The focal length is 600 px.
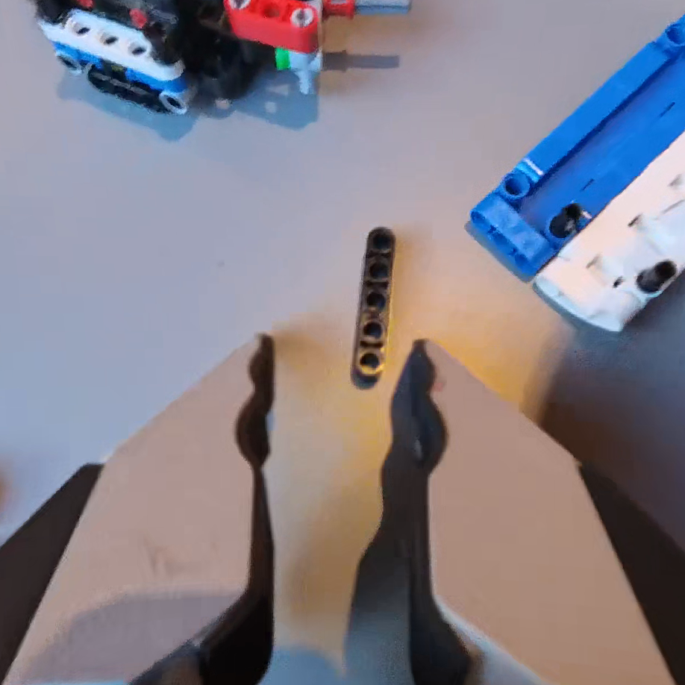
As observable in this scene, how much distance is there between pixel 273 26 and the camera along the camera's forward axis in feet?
0.50

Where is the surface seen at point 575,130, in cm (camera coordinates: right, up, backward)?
(6.1, 5.4, -16.4)

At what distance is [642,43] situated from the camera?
18.3 centimetres

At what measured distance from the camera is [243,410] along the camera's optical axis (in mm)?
104

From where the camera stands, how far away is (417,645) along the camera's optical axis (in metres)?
0.07

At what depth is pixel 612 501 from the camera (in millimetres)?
85

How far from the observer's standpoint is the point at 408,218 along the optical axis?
0.17 m

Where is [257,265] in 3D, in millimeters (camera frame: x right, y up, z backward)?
(-22, 19, -163)

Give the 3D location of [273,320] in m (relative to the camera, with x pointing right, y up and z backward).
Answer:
(-0.018, 0.005, -0.159)

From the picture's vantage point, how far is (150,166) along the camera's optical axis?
0.566 feet

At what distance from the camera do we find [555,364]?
0.508 feet

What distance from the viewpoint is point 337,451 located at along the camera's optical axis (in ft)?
0.49
